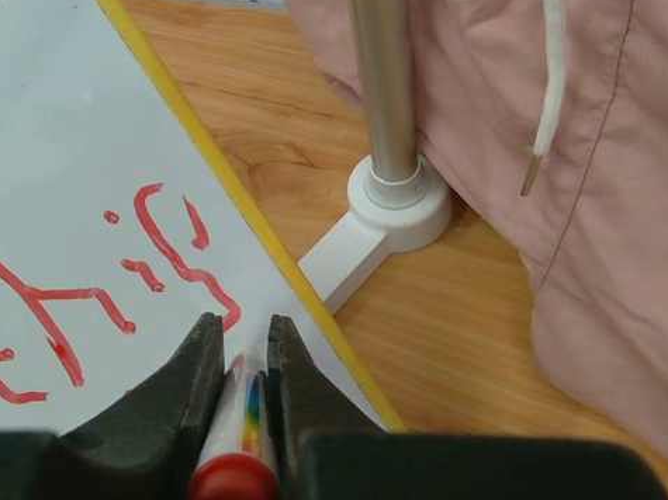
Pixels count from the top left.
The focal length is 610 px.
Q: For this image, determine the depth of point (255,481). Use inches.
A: The depth is 2.7 inches.
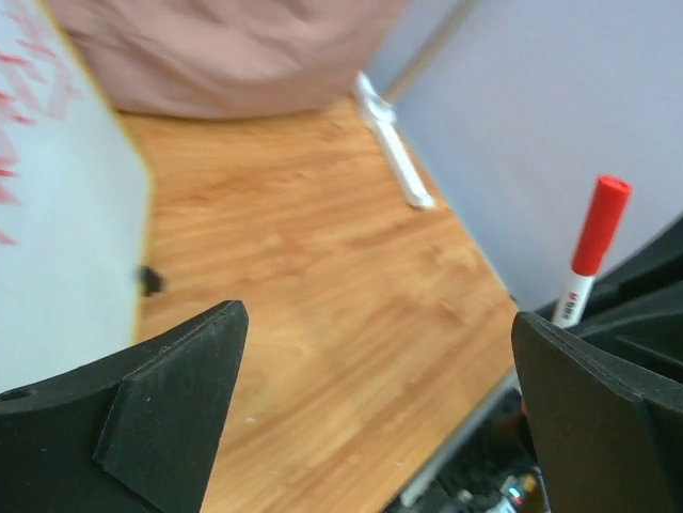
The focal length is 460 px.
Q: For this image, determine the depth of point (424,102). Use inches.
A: The depth is 32.8 inches.
